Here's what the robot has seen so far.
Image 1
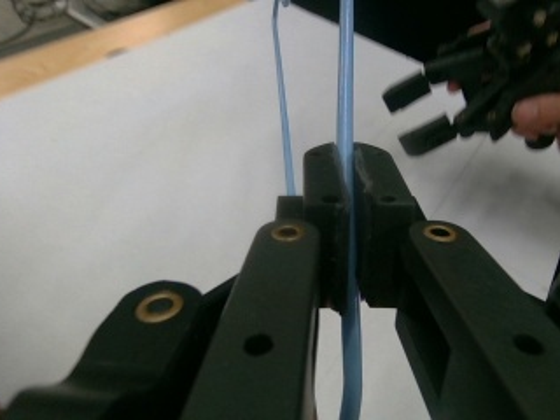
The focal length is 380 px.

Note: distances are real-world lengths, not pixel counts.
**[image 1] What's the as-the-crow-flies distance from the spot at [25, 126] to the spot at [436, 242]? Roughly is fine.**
approximately 40 centimeters

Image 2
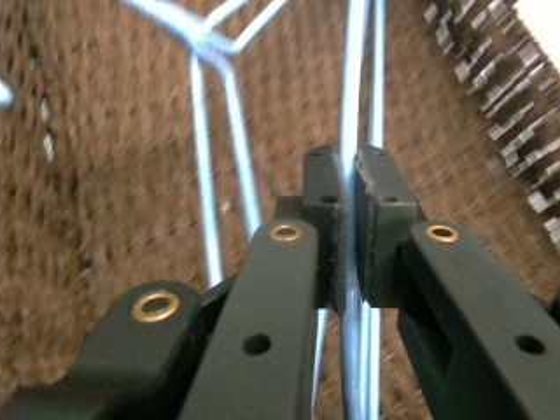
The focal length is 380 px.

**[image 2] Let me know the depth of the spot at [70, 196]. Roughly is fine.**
approximately 20 centimeters

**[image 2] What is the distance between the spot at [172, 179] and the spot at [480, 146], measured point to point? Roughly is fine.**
approximately 19 centimeters

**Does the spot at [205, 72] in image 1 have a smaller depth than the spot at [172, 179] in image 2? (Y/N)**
N

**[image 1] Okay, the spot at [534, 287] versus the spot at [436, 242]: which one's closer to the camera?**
the spot at [436, 242]

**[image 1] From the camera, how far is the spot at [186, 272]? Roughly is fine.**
approximately 28 centimeters

